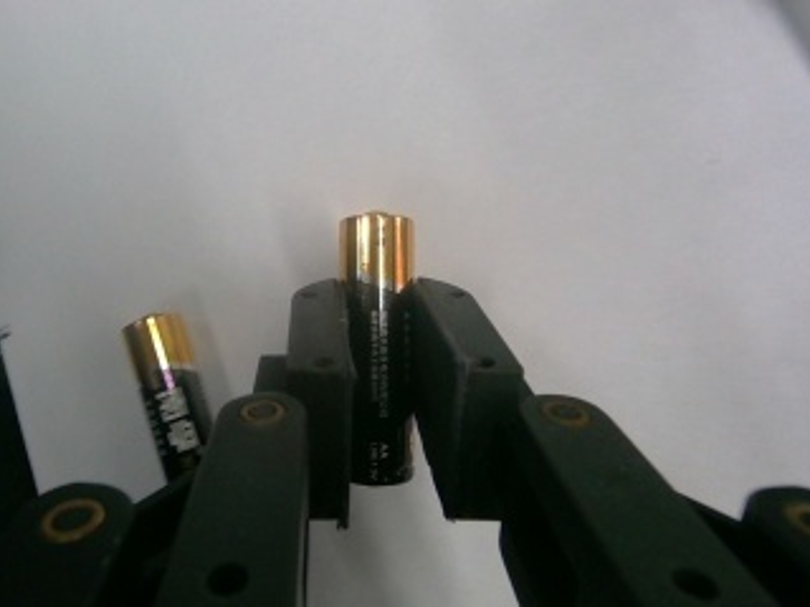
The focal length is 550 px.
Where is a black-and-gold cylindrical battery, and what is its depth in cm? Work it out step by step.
Position in the image: (375, 233)
Opposite edges: (377, 213), (377, 484)
Apparent span = 484 - 213 = 271 px
True span ≈ 5.0 cm
Depth = focal length · true span / apparent span = 550 · 5.0 / 271 = 10.1 cm
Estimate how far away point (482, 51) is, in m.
0.15
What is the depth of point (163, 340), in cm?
12.4
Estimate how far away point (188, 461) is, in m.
0.12
